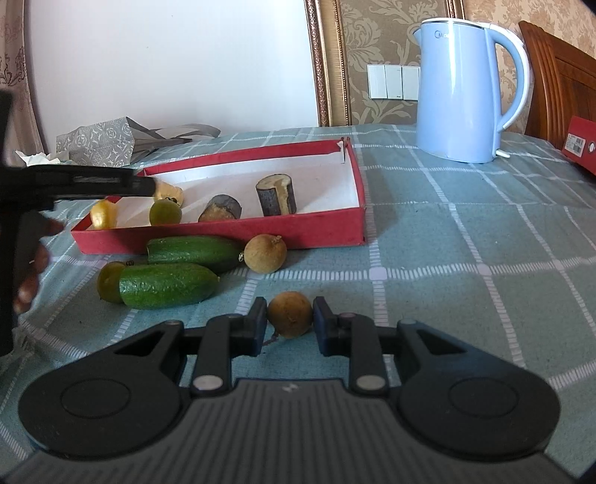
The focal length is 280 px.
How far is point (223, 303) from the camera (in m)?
0.19
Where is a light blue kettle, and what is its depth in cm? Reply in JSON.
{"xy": [462, 121], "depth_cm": 33.7}
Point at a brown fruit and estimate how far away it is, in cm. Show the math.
Position in the image: (290, 309)
Edge pixels: (272, 325), (309, 302)
Size in pixels = sqrt((309 - 272)^2 + (325 - 302)^2) = 44 px
Actual size: about 2.2 cm
Distance = focal length * actual size / size in pixels = 280 * 2.2 / 44 = 14.0 cm
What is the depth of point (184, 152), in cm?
57.5
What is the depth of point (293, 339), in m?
0.15
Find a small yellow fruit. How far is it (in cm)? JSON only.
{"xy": [104, 212], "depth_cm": 25.6}
